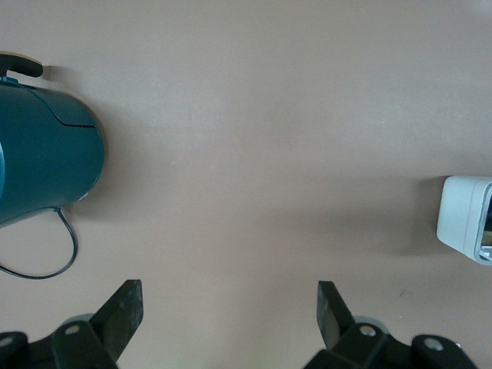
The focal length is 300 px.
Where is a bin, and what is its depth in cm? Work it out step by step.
Pixel: (466, 220)
Endpoints: (463, 176), (463, 254)
Size in pixels = 254 - 176 = 78 px
Actual size ≈ 14.6 cm
Distance = focal length · actual size / size in pixels = 300 · 14.6 / 78 = 56.2 cm
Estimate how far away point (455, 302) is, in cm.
65.6
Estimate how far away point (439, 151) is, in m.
0.603
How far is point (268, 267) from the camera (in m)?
0.642
